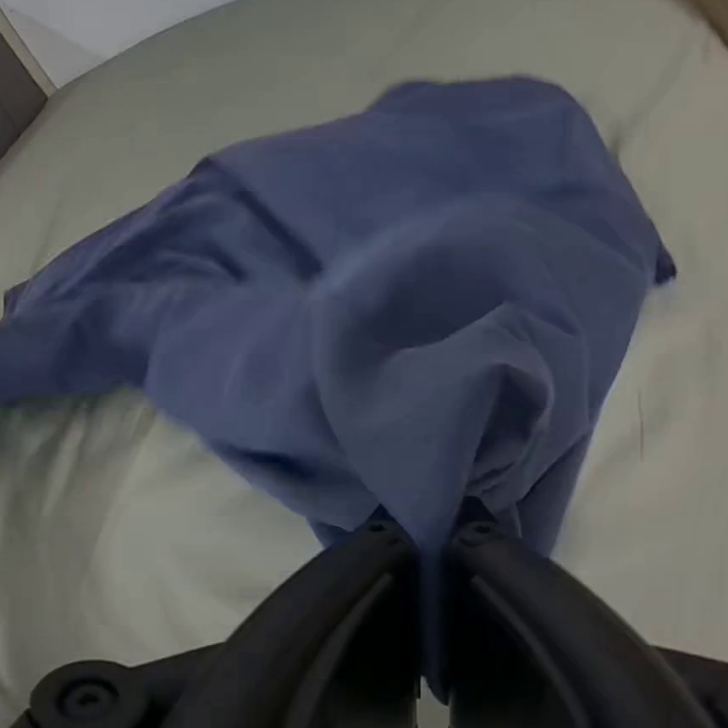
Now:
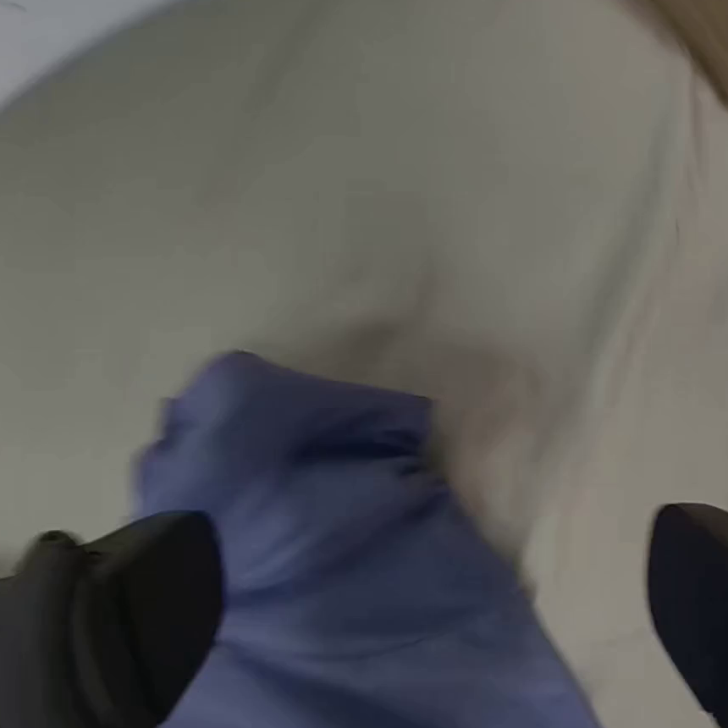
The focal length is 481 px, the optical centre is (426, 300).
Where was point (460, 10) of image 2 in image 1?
out of view
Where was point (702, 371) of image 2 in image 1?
[699, 148]
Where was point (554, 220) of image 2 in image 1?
[613, 84]
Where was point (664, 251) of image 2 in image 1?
[678, 101]
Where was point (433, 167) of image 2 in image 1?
[539, 59]
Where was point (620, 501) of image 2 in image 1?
[652, 194]
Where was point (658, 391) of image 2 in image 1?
[672, 152]
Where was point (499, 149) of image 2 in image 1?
[580, 54]
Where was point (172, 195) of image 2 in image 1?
[351, 68]
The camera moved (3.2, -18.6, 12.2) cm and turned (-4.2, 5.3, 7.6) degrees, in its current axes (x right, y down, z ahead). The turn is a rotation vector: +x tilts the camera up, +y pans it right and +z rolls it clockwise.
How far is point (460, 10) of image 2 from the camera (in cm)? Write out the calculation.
In image 1: out of view, so can't triangulate
Depth by eye ≈ 36.3 cm
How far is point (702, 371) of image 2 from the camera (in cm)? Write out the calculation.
In image 1: (699, 148)
Lens distortion: too large to triangulate
Depth by eye ≈ 18.6 cm
